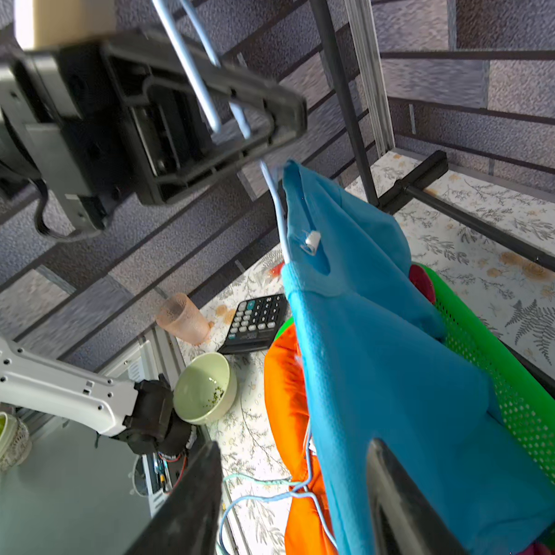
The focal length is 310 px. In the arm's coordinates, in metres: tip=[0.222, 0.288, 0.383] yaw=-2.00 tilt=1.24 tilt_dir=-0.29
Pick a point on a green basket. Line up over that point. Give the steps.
Green basket: pixel (539, 433)
Spot straight below the gripper: below the image
Error right in the image ~ 0.148 m
Error up in the image ~ 0.083 m
Image right, in the arm's axes = (cos(yaw), sin(yaw)) = (cos(-2.00), sin(-2.00)) = (-0.416, -0.909)
Image up, in the arm's axes = (-sin(yaw), cos(yaw)) = (0.909, -0.416)
Move = error right * image right + error up * image up = 0.148 * (-0.416, -0.909) + 0.083 * (0.909, -0.416) = (0.014, -0.169) m
Target = tip + move = (0.222, 0.288) + (0.014, -0.169) = (0.236, 0.119) m
Length of the move = sqrt(0.014**2 + (-0.169)**2) = 0.170 m
Lined up to begin with (within 0.02 m)? 0.170 >= 0.02, so no
